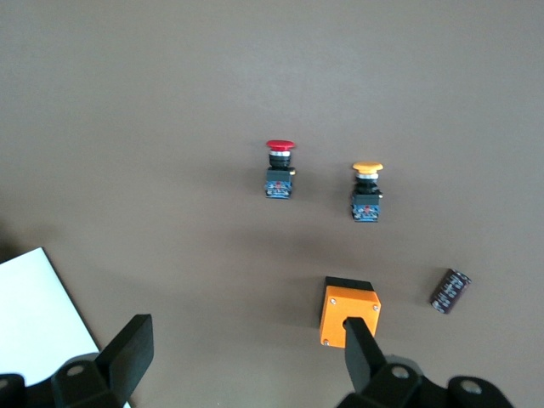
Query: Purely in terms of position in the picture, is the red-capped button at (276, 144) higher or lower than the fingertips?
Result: In the picture, the red-capped button at (276, 144) appears higher than the fingertips.
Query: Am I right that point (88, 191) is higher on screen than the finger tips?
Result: Yep.
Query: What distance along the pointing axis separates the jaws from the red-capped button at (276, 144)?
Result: The red-capped button at (276, 144) is 28.7 cm ahead.
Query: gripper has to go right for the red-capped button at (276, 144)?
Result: yep
